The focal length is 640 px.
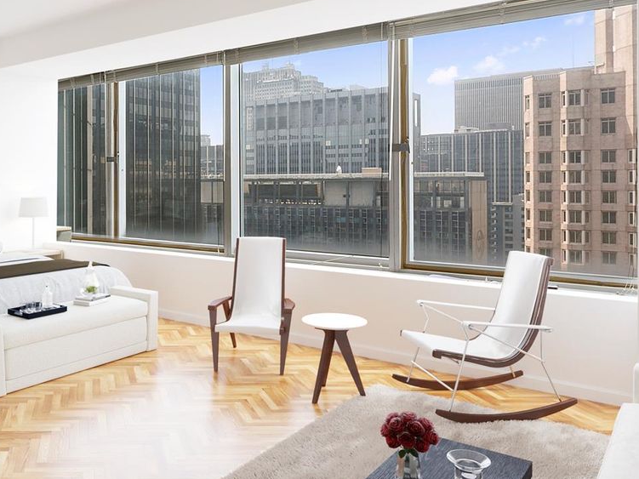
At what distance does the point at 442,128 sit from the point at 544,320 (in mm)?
1568

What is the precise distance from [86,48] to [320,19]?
2.30m

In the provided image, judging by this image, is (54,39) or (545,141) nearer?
(545,141)

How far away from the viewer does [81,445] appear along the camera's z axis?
3256 millimetres

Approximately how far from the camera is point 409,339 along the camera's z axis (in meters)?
4.13

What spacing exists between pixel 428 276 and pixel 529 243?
2.49 ft

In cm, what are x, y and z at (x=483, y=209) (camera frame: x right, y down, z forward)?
(117, -24, 494)

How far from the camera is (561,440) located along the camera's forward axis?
11.9 ft

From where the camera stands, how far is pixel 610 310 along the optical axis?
14.0 feet

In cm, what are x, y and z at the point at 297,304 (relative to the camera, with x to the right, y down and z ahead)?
(-21, 53, 552)

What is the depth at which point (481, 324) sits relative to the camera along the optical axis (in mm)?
3702

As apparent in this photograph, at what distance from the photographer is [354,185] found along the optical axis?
18.0 feet

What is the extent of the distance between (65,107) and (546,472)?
21.3 ft

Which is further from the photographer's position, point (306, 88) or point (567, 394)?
point (306, 88)

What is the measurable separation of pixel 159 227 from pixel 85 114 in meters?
1.80

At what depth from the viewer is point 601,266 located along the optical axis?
4578 mm

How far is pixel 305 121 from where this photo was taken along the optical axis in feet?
18.8

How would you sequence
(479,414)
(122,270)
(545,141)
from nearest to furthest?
(479,414), (545,141), (122,270)

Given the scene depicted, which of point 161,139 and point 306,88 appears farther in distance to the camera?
point 161,139

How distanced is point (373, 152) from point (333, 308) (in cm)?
131

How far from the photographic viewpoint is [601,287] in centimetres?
459

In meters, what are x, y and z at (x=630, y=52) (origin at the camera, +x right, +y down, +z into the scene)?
(1.95, -1.21, 4.35)

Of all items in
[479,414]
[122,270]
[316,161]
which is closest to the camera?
[479,414]
